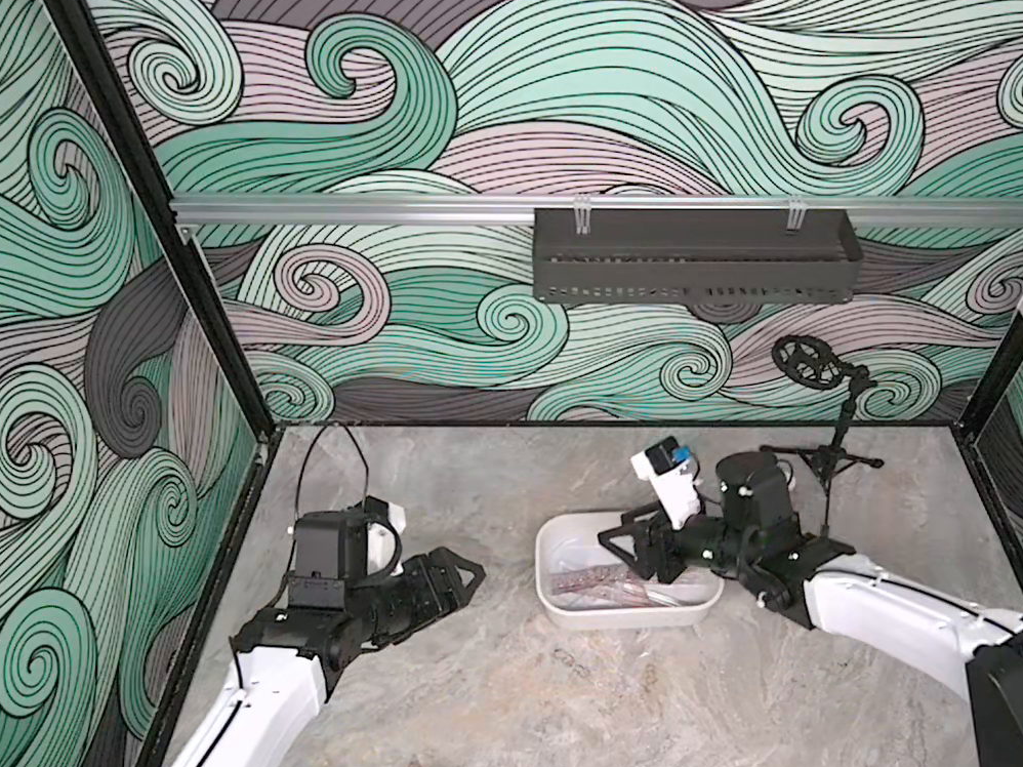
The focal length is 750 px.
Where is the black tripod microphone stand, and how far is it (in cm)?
(815, 363), 98.4 cm
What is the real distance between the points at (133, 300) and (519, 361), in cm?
52.2
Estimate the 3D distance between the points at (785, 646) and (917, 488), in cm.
37.0
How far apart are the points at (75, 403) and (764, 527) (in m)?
0.76
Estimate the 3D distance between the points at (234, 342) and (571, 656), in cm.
70.0
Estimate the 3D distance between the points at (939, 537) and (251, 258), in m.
1.07
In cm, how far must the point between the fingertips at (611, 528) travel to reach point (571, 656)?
20.3
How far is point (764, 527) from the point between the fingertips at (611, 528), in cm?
21.8
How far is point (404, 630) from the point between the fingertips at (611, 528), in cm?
26.3
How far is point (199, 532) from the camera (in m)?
1.08
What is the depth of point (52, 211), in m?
0.79
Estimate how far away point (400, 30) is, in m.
0.83
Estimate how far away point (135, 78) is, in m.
0.86
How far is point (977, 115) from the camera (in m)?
0.90
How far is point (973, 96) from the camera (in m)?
0.89
